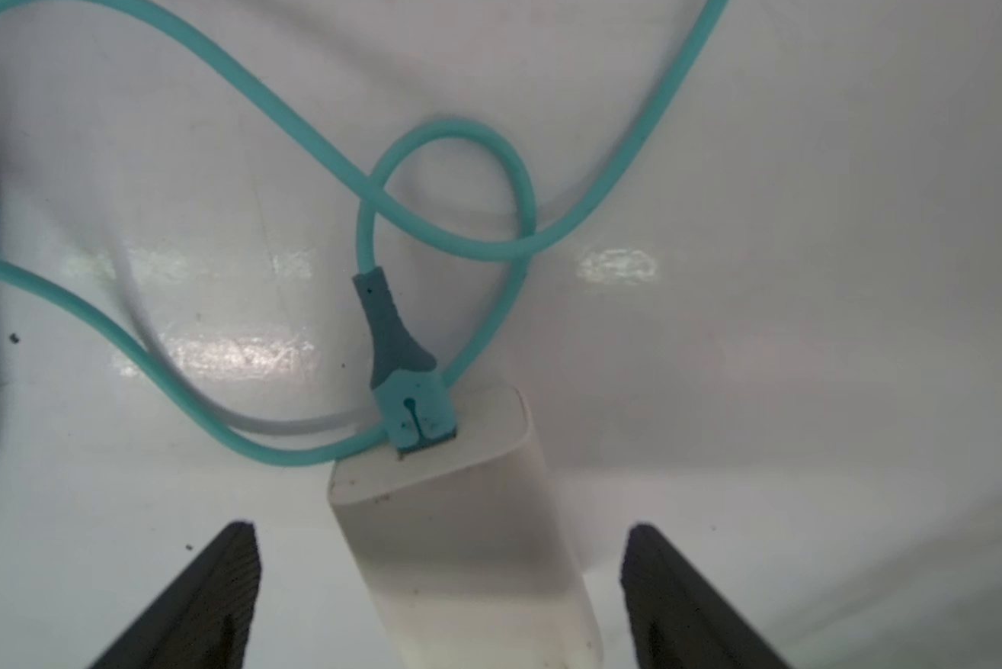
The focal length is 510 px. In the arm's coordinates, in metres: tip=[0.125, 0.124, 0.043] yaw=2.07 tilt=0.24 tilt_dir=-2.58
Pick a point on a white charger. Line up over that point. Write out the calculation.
White charger: at (462, 570)
Spot straight below the gripper: (444, 530)
Offset right in the image ≈ 0.004 m
Offset up in the image ≈ -0.009 m
Image right, in the arm's axes = (cos(yaw), sin(yaw)) = (cos(2.07), sin(2.07)) = (-0.479, 0.878)
Image up, in the arm's axes = (-sin(yaw), cos(yaw)) = (-0.878, -0.479)
Move = offset right · image right + offset up · image up = 0.004 · (-0.479, 0.878) + (-0.009) · (-0.878, -0.479) = (0.006, 0.008) m
Goal = tip + move = (0.125, 0.124) + (0.006, 0.008) = (0.131, 0.132) m
Length of the move = √(0.006² + 0.008²) = 0.010 m
Lined up to begin with (within 0.02 m)? 0.010 < 0.02, so yes
